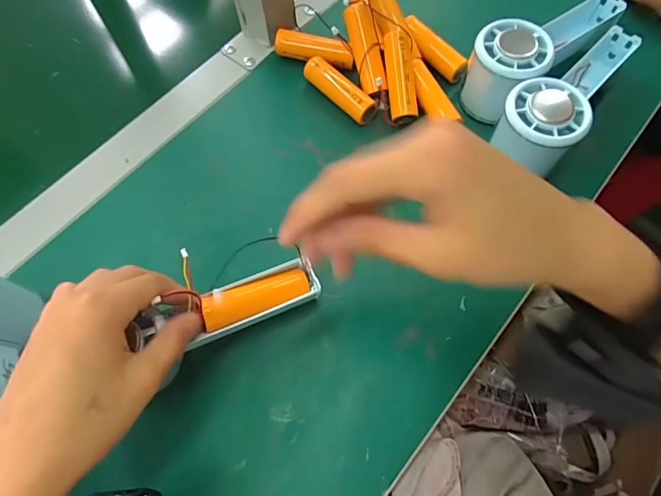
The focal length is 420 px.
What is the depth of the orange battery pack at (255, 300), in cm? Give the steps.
Edge pixels: (202, 315), (308, 280)
Real size ≈ 7.1 cm
Size in the image = √((308 - 202)² + (315 - 280)²) = 112 px
Depth = focal length · real size / size in the image = 420 · 7.1 / 112 = 26.6 cm
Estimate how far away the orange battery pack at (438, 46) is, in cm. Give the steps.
Edge pixels: (404, 20), (465, 70)
Real size ≈ 6.9 cm
Size in the image = √((465 - 404)² + (70 - 20)²) = 79 px
Depth = focal length · real size / size in the image = 420 · 6.9 / 79 = 36.7 cm
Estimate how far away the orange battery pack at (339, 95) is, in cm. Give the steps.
Edge pixels: (305, 63), (372, 118)
Real size ≈ 7.3 cm
Size in the image = √((372 - 305)² + (118 - 63)²) = 87 px
Depth = focal length · real size / size in the image = 420 · 7.3 / 87 = 35.2 cm
